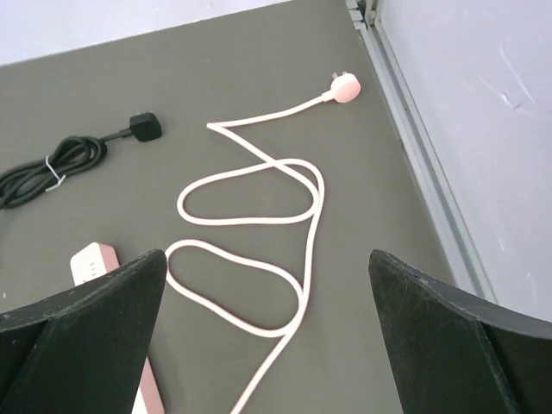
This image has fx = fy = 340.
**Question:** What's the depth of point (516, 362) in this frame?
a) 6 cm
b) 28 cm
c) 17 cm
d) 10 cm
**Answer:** a)

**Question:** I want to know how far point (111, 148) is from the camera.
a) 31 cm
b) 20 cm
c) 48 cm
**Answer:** c)

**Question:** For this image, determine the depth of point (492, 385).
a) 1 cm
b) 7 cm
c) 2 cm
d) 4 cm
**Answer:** b)

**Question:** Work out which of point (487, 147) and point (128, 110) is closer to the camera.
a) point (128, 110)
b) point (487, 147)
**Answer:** b)

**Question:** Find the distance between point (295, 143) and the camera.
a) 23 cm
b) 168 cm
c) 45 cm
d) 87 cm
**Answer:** c)

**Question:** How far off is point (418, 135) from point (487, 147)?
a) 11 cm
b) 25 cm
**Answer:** a)

